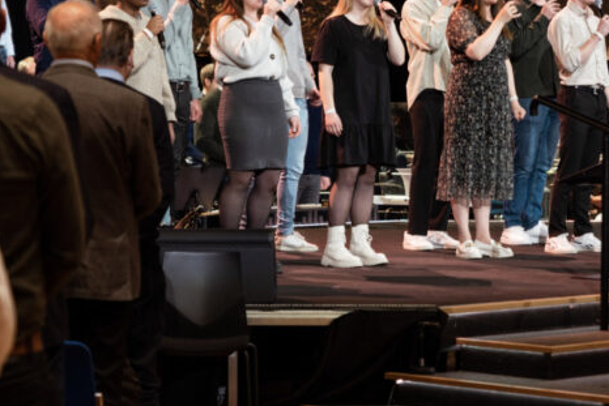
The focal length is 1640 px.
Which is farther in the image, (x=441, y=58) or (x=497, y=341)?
(x=441, y=58)

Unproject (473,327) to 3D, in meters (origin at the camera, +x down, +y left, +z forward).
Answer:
(0.49, -0.67, 6.51)

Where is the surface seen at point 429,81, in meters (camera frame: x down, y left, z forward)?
(-0.61, -0.62, 8.16)

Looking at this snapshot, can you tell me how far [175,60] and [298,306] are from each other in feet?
5.84

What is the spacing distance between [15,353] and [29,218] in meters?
0.23

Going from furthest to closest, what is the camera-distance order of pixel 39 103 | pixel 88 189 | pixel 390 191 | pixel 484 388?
pixel 390 191 > pixel 484 388 > pixel 88 189 > pixel 39 103

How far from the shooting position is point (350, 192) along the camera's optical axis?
7.87 m

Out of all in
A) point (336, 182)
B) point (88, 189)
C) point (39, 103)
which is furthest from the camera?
point (336, 182)

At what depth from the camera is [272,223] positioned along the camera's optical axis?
31.4 ft

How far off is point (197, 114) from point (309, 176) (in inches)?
77.2

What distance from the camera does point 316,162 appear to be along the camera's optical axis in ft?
30.1

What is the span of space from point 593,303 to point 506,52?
1.61m

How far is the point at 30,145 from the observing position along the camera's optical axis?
9.25 ft

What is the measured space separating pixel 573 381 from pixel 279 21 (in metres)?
2.51

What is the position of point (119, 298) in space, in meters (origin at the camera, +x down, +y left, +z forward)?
(0.24, 0.47, 4.24)

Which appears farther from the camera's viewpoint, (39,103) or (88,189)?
(88,189)

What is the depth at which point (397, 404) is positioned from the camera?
6.49m

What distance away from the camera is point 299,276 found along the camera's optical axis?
7456 millimetres

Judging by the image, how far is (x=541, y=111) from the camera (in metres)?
8.68

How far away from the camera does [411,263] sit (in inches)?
314

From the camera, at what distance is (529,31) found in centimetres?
845

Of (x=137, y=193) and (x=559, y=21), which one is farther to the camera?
(x=559, y=21)

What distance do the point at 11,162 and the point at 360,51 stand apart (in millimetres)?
5047
